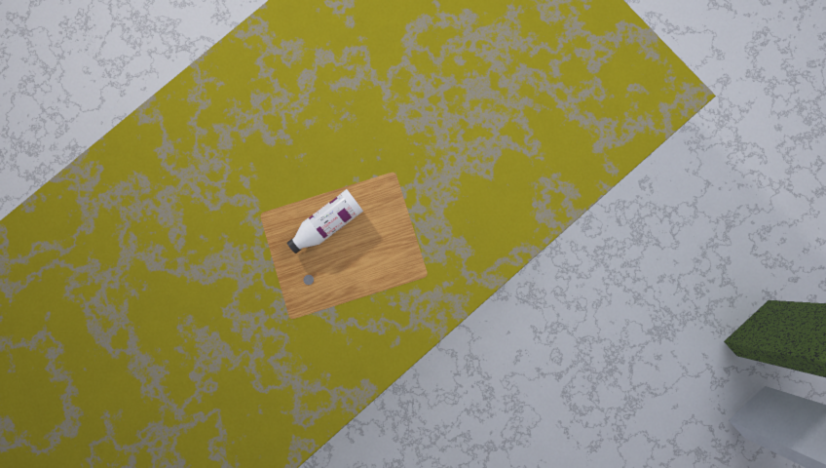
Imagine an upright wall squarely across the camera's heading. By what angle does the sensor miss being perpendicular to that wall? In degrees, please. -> 5
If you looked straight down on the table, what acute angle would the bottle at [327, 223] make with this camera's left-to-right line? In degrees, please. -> 37
